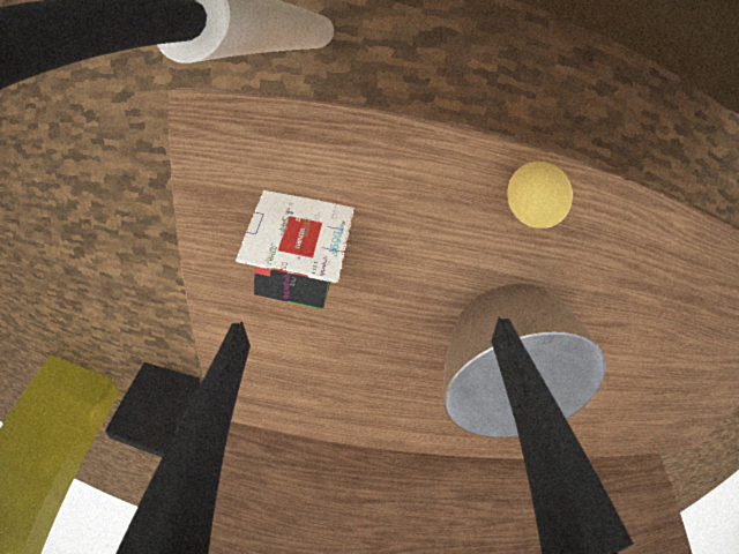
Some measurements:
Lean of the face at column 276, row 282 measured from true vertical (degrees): 90
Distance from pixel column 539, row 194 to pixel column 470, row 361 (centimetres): 18.1
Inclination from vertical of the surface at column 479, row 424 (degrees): 3
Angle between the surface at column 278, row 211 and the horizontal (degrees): 65
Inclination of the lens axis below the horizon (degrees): 55
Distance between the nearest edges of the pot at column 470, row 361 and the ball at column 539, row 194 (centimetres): 8.7
